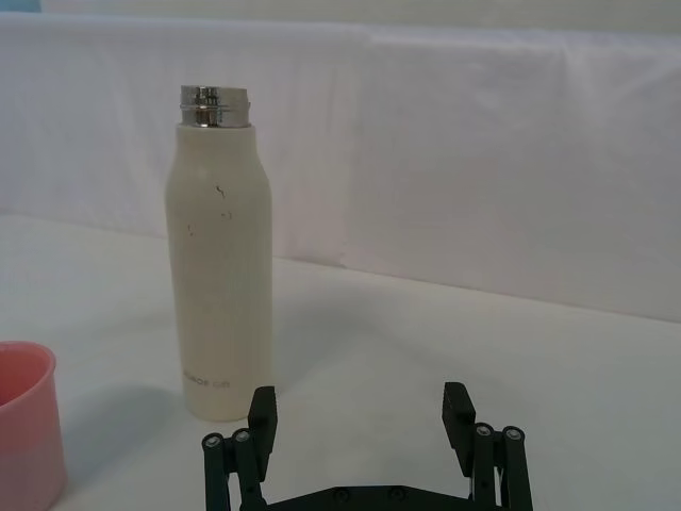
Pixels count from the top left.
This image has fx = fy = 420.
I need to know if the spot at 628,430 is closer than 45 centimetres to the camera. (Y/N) Y.
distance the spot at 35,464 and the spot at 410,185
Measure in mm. That's roughly 435 millimetres.
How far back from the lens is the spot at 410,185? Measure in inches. Approximately 20.4 inches.
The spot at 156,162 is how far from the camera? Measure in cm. 59.6 centimetres from the camera.
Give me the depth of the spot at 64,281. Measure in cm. Its depth is about 51.2 centimetres.
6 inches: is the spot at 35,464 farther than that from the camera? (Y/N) Y.
